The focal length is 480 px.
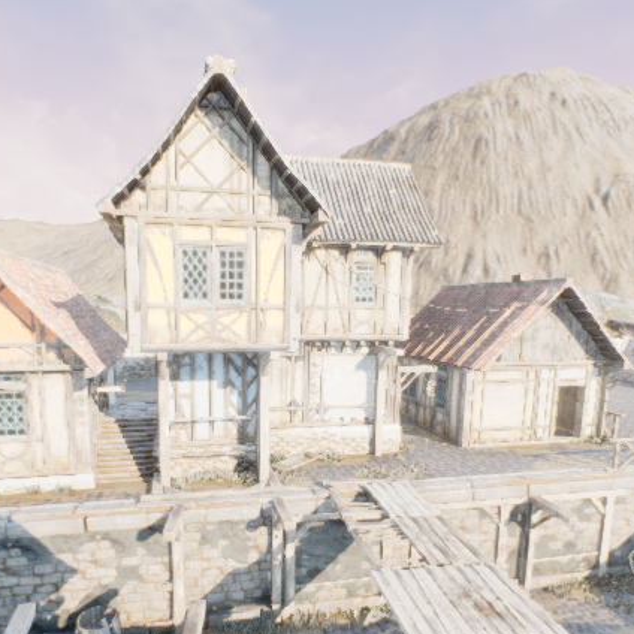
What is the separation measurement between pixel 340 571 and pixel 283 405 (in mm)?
5440

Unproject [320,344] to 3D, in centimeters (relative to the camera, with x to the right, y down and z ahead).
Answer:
(7, 99, 1602)

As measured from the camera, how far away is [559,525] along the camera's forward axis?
570 inches

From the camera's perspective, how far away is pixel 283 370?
15.7m

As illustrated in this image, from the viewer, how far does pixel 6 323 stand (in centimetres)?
1151

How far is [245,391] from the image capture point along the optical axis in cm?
1370

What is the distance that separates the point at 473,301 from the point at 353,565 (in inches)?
494

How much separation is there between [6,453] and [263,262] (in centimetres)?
851

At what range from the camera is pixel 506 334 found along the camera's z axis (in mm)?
17231

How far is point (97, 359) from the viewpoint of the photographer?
12.1 metres

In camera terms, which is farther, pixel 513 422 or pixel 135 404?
pixel 513 422

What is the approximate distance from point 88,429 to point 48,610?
14.9ft

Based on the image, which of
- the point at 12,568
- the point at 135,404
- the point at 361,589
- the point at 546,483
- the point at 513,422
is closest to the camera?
the point at 12,568

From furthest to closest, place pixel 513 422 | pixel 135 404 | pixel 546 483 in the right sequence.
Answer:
1. pixel 513 422
2. pixel 135 404
3. pixel 546 483

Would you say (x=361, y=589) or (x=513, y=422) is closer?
(x=361, y=589)

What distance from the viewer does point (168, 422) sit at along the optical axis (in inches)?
476

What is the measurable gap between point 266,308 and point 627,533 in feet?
44.0

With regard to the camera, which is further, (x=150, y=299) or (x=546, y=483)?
(x=546, y=483)

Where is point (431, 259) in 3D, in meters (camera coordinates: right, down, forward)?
(14.74, -7.14, 66.39)

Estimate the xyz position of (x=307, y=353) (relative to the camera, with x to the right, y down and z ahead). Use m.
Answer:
(-0.37, 1.27, 15.85)

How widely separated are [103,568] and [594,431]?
18061mm

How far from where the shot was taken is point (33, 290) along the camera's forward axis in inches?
473

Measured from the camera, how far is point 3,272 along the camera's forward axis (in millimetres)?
10733
